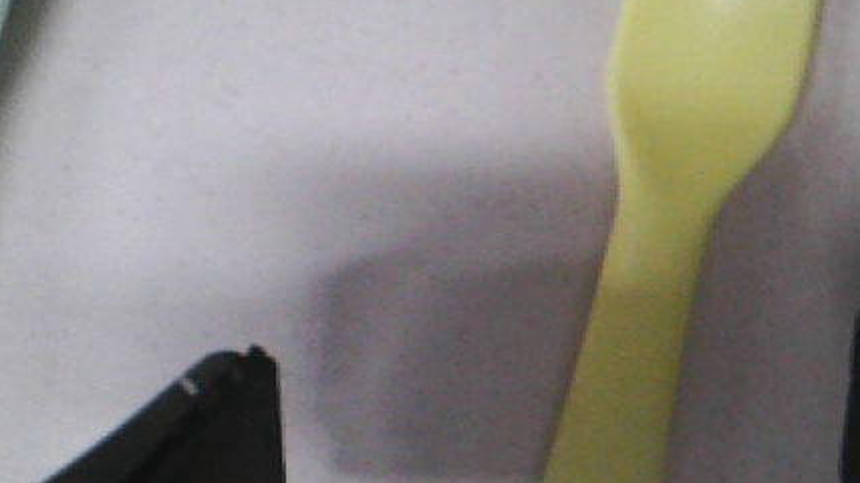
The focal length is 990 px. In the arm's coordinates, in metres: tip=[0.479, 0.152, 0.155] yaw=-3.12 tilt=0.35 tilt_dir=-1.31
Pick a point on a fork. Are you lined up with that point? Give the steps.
Fork: pixel (715, 33)
Where the gripper would land: (574, 377)
Error right in the picture: about 0.020 m
Error up in the picture: about 0.047 m
Picture right, in the arm's axes = (cos(yaw), sin(yaw)) = (cos(-3.12), sin(-3.12)) = (-1.000, -0.022)
Picture up, in the arm's axes = (-sin(yaw), cos(yaw)) = (0.022, -1.000)
Move = error right * picture right + error up * picture up = 0.020 * (-1.000, -0.022) + 0.047 * (0.022, -1.000) = (-0.019, -0.047) m
Target = tip + move = (0.479, 0.152) + (-0.019, -0.047) = (0.460, 0.105) m
Distance to move = sqrt((-0.019)^2 + (-0.047)^2) = 0.051 m
Lined up (within 0.02 m)? 0.051 >= 0.02, so no
